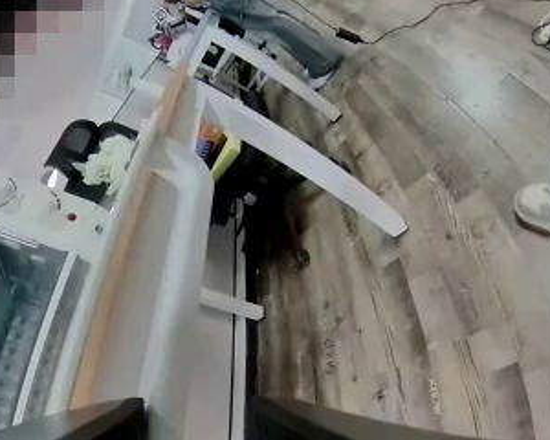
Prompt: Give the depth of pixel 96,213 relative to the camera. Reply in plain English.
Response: In camera coordinates, pixel 96,213 has a depth of 0.321 m.

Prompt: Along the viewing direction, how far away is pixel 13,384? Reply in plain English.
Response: Measured from the camera, pixel 13,384 is 0.275 m away.

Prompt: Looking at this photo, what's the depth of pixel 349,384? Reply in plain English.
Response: The distance from the camera to pixel 349,384 is 0.775 m.

